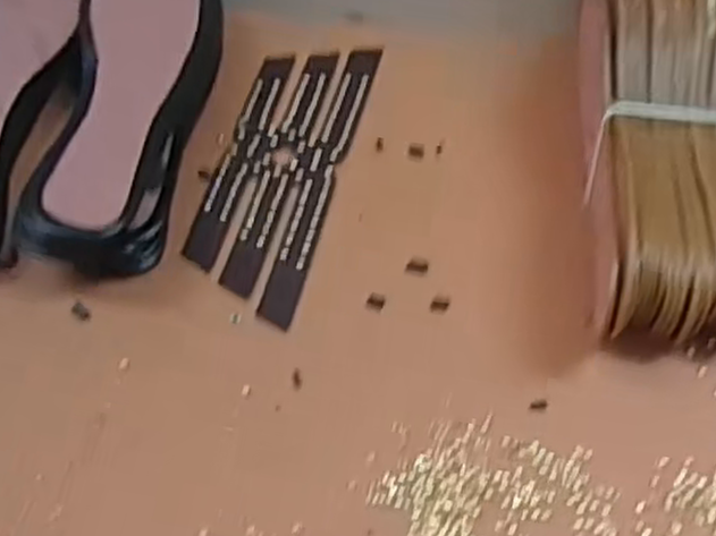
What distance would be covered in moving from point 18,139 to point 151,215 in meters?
0.097

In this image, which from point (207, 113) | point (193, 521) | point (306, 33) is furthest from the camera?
point (306, 33)

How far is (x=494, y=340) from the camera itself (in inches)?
17.44

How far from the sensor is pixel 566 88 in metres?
0.535

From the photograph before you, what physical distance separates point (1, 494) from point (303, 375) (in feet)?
0.487

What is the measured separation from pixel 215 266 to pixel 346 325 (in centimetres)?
7.8

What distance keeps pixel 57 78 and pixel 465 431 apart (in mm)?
309

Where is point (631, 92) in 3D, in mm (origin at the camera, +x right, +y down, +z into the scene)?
(145, -91, 466)

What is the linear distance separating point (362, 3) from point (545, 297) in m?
0.241

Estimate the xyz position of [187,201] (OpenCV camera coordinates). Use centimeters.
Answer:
(-9.3, -3.5, 48.0)

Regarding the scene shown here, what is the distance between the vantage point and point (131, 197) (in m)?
0.431

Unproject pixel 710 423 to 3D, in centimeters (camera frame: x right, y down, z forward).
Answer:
(17.6, 7.8, 41.5)

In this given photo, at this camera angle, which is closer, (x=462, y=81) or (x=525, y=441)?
(x=525, y=441)

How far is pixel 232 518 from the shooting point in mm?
377

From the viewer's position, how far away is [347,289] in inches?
18.03

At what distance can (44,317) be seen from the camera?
0.437m

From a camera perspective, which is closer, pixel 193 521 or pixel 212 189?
pixel 193 521

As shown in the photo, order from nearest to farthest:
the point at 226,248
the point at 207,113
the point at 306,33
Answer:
the point at 226,248 < the point at 207,113 < the point at 306,33

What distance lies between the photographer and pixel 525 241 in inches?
18.85

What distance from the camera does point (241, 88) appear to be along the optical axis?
0.533m

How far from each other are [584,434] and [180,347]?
204 millimetres

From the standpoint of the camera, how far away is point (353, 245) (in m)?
0.475

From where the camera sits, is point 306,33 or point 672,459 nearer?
point 672,459
